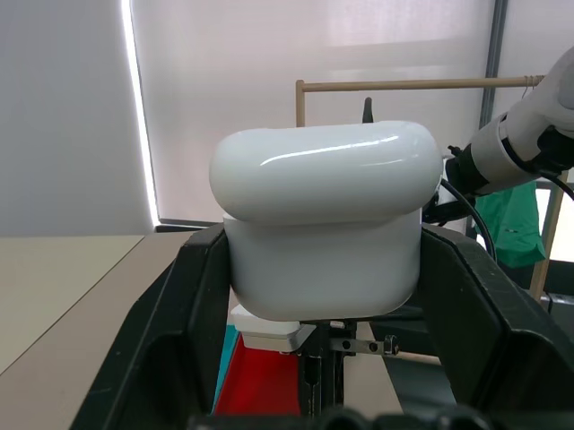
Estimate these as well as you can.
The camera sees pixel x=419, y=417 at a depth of 0.050m.
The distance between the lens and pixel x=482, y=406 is 0.066m.
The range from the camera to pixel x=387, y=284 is 0.090m.
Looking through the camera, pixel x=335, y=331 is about 0.224m away.
